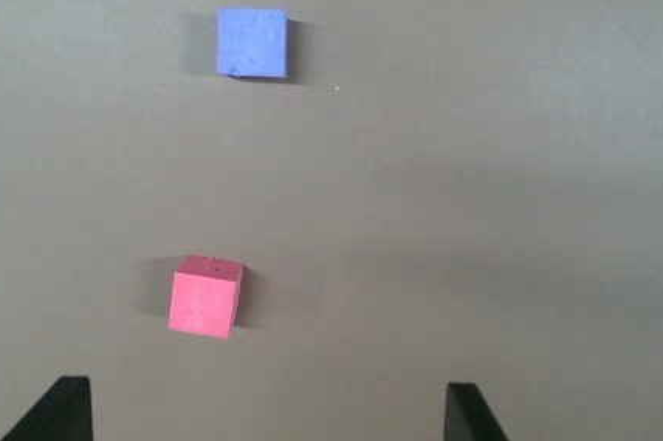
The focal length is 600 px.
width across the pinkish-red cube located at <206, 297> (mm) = 67
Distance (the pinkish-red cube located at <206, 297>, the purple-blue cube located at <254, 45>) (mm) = 243
